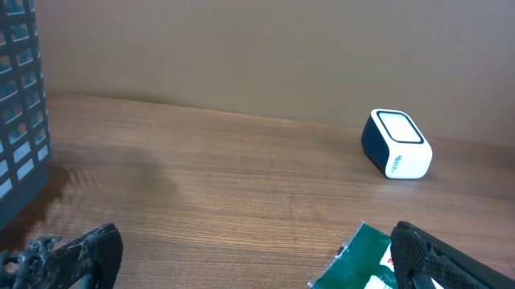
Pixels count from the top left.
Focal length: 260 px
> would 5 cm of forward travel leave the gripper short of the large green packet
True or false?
true
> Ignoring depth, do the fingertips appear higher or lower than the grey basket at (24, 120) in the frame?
lower
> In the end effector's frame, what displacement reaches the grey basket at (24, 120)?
left by 24.5 cm; down by 2.4 cm; forward by 18.4 cm
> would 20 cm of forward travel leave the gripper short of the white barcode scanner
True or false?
true
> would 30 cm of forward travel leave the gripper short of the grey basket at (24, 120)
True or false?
false
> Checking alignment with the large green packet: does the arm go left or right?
right
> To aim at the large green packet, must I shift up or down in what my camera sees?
down
